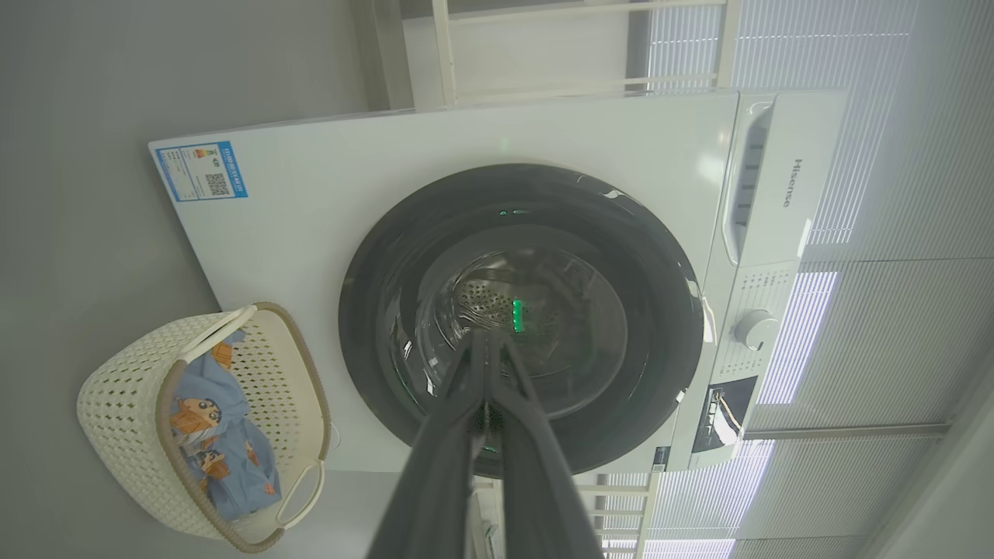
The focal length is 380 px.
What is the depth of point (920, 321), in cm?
170.7
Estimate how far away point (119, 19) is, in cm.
43.0
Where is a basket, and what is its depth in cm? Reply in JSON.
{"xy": [126, 393], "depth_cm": 36.4}
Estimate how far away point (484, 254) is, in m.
0.51
